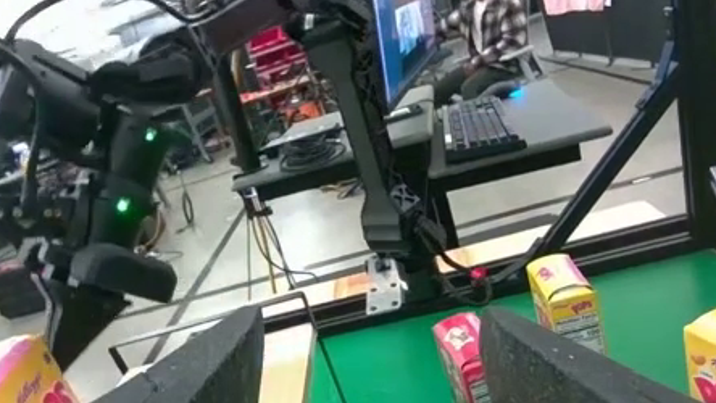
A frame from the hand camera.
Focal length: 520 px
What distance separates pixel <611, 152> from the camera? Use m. 0.651 m
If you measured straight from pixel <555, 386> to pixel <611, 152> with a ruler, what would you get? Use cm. 64.2 cm
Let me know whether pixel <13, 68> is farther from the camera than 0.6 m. no
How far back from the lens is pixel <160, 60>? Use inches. 15.9 in
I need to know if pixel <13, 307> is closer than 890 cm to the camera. yes
